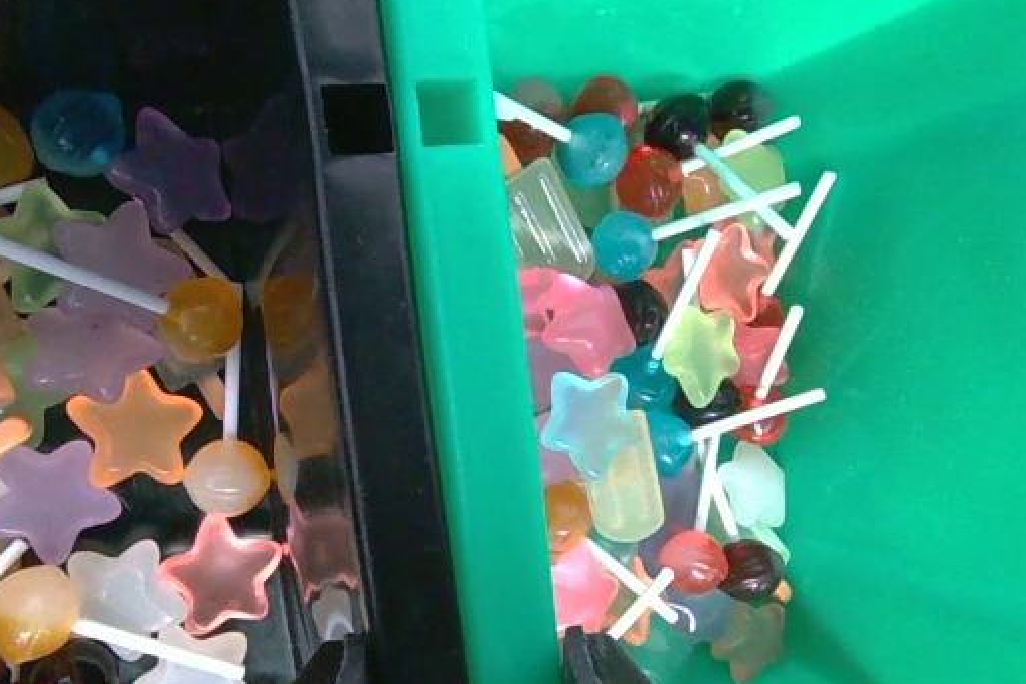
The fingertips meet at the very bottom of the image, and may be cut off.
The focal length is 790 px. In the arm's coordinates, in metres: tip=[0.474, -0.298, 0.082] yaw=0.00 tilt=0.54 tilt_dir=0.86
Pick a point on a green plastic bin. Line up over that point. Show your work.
Green plastic bin: pixel (928, 35)
Going straight down, the gripper lands at: (469, 682)
Offset right in the picture ≈ 0.103 m
Offset up in the picture ≈ 0.101 m
Picture right, in the arm's axes = (cos(yaw), sin(yaw)) = (cos(0.00), sin(0.00)) = (1.000, 0.000)
Picture up, in the arm's axes = (-sin(yaw), cos(yaw)) = (0.000, 1.000)
Move = offset right × picture right + offset up × picture up = 0.103 × (1.000, 0.000) + 0.101 × (0.000, 1.000) = (0.103, 0.101) m
New position = tip + move = (0.474, -0.298) + (0.103, 0.101) = (0.577, -0.197) m
Length of the move = √(0.103² + 0.101²) = 0.144 m
Lined up before moving (within 0.02 m)? 0.144 ≥ 0.02, so no
